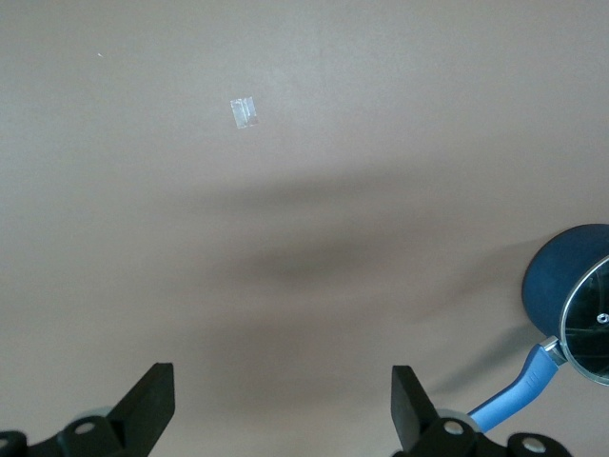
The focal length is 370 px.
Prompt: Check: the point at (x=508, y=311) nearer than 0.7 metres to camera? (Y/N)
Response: Y.

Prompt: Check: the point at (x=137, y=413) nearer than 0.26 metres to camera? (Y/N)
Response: Y.

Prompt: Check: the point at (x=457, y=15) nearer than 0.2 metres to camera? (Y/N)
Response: N.

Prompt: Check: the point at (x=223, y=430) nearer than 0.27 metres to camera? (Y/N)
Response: N.

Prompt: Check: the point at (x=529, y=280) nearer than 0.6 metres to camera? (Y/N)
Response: Y.

